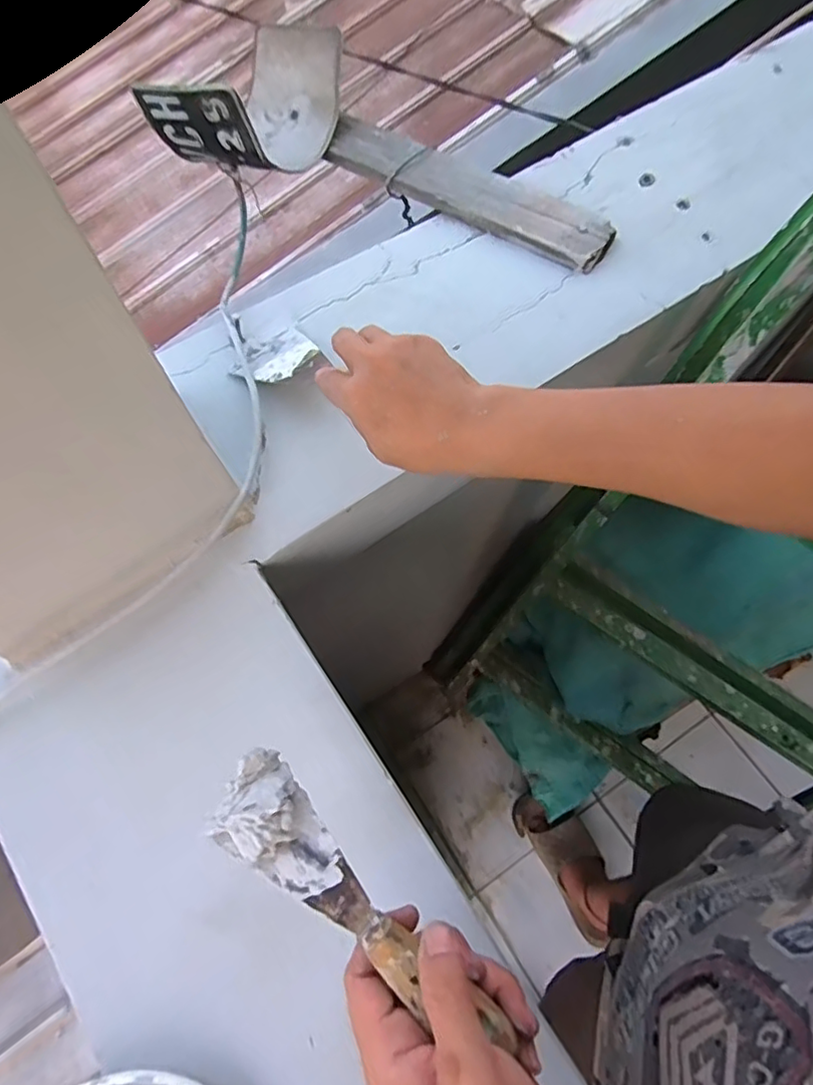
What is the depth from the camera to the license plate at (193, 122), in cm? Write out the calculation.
Edge pixels: (132, 89), (273, 167)
Physical size parallel to the image plane ≈ 14.3 cm
Size in pixels = √((273 − 132)² + (167 − 89)²) = 161 px
Focal length ≈ 590 px
Depth = focal length × physical size ÷ size in pixels = 590 × 14.3 ÷ 161 = 52.4 cm
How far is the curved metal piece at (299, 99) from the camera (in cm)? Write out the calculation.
Edge pixels: (296, 25), (290, 173)
Physical size parallel to the image plane ≈ 15.4 cm
Size in pixels = √((296 − 290)² + (173 − 25)²) = 148 px
Depth = focal length × physical size ÷ size in pixels = 590 × 15.4 ÷ 148 = 61.4 cm
